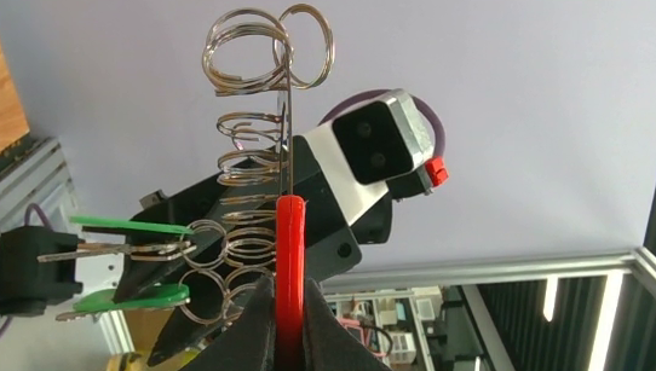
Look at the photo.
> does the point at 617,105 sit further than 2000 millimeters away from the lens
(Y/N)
N.
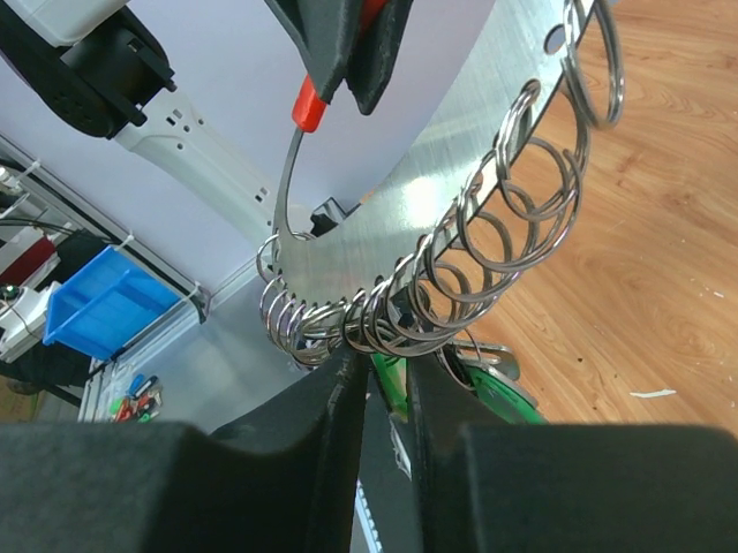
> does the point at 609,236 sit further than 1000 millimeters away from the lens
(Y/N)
N.
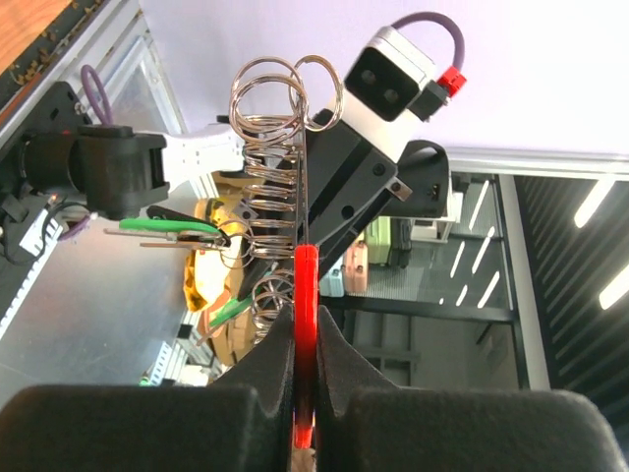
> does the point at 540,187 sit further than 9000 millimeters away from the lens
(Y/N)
N.
